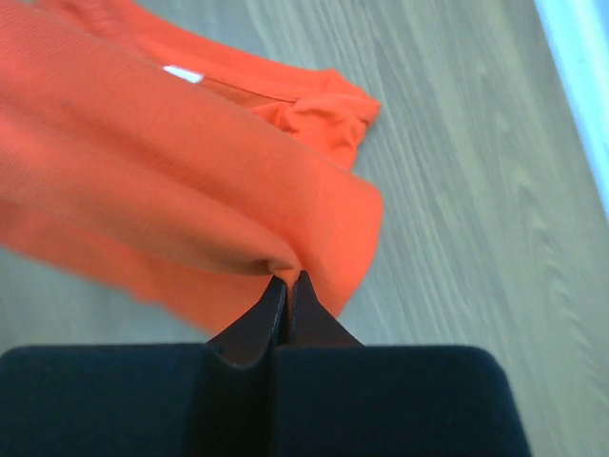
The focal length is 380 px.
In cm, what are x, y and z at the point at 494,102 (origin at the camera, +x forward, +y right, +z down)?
(29.2, 14.7, -10.1)

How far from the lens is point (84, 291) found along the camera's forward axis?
24.4 centimetres

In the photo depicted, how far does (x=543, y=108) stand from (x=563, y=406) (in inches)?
9.14

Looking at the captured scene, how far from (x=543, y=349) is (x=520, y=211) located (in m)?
0.107

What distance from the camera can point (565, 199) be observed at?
11.62 inches

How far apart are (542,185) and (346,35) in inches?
7.52

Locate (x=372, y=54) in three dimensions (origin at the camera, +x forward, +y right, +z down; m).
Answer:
(0.281, 0.050, -0.133)

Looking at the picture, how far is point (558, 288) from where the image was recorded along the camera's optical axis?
11.38 inches

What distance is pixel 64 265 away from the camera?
0.242m

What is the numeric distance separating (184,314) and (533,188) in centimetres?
27.6

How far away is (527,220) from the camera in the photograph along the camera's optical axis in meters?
0.289

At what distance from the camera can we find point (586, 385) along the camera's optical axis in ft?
0.941

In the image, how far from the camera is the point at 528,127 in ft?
0.967

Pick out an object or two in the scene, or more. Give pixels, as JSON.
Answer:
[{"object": "t-shirt", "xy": [171, 172]}]

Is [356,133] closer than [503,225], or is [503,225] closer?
[356,133]

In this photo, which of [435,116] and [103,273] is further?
[435,116]

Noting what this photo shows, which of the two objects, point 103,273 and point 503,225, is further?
point 503,225

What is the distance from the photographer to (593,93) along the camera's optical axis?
0.307m
